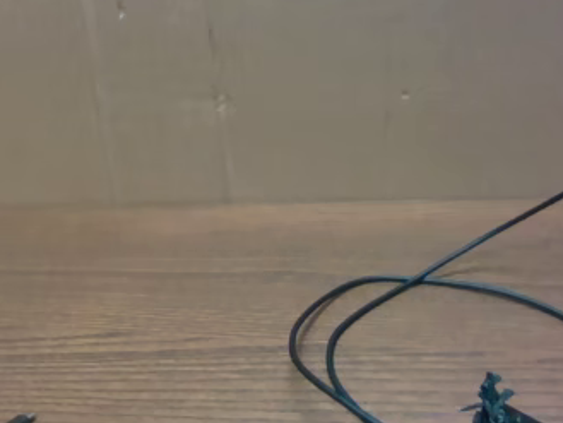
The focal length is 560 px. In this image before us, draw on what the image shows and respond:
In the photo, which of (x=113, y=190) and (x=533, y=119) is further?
(x=113, y=190)

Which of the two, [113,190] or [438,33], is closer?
[438,33]

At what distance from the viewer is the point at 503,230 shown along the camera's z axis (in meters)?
0.548

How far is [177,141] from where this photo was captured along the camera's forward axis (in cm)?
63.8

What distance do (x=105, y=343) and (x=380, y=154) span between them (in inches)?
13.77

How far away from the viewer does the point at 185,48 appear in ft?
1.961

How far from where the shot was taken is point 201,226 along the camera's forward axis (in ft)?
1.980

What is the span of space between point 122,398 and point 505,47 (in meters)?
0.465

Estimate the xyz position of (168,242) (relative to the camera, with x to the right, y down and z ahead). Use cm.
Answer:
(-11.9, 3.2, 57.3)

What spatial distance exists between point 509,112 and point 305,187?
0.215 metres

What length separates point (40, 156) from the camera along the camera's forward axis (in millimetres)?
671

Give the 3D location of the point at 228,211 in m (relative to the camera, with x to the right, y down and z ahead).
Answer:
(-0.062, 0.000, 0.632)

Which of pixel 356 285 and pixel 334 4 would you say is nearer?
pixel 356 285

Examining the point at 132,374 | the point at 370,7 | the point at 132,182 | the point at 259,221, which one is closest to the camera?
the point at 132,374

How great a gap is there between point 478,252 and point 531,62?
19.1cm

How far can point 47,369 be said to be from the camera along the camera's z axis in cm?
39.3

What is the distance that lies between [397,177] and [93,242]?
33.7 cm

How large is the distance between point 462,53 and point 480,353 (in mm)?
304

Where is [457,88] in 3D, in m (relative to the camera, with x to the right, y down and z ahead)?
(0.170, -0.121, 0.577)

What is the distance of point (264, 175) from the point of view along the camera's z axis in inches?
25.22

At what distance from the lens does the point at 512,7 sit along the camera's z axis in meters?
0.543

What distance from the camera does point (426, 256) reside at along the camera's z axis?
0.514 metres

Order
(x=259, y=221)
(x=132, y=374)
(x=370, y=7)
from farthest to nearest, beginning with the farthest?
(x=259, y=221) > (x=370, y=7) > (x=132, y=374)
